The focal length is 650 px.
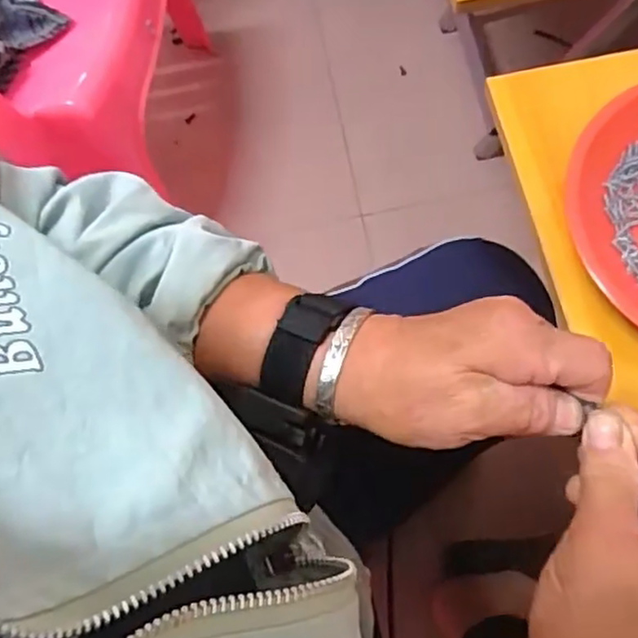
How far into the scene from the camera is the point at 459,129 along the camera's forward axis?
46.76 inches

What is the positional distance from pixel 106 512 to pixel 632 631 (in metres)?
0.18

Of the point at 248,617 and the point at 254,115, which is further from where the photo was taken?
the point at 254,115

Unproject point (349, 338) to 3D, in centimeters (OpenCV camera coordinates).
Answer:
(1.5, 0.8, 29.0)

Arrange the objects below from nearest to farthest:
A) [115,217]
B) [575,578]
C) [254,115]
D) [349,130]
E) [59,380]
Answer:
[59,380] < [575,578] < [115,217] < [254,115] < [349,130]

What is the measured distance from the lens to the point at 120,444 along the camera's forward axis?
0.20 meters

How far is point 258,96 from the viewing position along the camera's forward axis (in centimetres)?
111.0

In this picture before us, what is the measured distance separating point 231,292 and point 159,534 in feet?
0.45

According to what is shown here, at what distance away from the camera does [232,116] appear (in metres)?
1.11

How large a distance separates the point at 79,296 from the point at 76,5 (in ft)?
2.47

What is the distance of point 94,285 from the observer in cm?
21.3

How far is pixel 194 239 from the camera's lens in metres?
0.31

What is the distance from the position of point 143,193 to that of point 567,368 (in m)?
0.22

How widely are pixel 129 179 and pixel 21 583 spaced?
0.22 meters

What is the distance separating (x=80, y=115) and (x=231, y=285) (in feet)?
1.63

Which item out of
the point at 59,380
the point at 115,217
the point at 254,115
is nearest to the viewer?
the point at 59,380

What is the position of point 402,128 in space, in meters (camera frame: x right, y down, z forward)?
(0.166, -0.377, 1.243)

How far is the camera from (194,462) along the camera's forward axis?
0.666 ft

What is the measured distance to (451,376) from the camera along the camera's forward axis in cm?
25.2

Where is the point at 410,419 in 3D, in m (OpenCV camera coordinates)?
(0.038, 0.041, 0.266)

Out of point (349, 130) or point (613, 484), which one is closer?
point (613, 484)

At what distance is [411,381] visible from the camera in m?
0.26

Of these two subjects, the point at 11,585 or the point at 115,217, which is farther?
the point at 115,217
